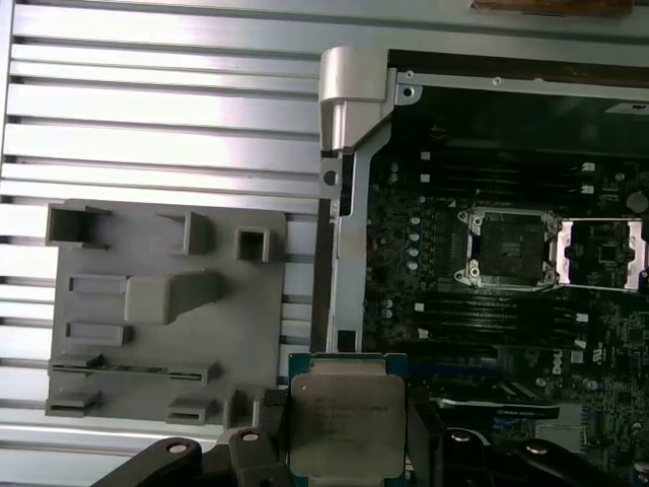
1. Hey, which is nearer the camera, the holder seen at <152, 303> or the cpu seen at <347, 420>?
cpu
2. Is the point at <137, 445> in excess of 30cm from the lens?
Yes.
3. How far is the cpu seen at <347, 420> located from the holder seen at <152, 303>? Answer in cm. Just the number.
15.1
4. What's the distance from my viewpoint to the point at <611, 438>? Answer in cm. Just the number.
36.8
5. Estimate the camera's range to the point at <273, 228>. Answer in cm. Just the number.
38.8
